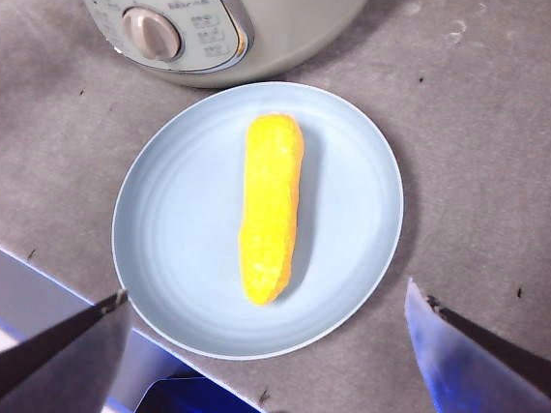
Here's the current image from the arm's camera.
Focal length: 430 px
If x-coordinates increased from the right edge toward the left edge, would the corn have a higher x-coordinate than the knob?
[A] yes [B] no
Answer: B
If a wiper moved leftward across the whole photo, which would it pass later, the knob or the corn?
[A] the corn [B] the knob
Answer: B
Reading the photo row by row from the bottom, which of the corn or the knob would you reach first?
[A] the corn [B] the knob
Answer: A
Suppose I mirror this picture across its horizontal axis. Would the plate at [179, 205] then appear on the right or left?
[A] left [B] right
Answer: A
